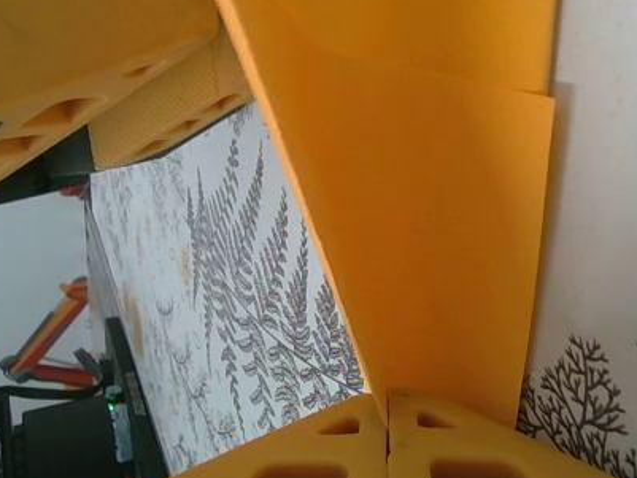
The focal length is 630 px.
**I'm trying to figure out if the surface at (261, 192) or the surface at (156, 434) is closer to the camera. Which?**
the surface at (261, 192)

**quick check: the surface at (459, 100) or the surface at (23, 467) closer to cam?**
the surface at (459, 100)

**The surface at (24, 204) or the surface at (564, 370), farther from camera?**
the surface at (24, 204)

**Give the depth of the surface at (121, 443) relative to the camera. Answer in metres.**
0.406 m

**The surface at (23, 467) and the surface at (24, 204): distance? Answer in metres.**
0.331 m

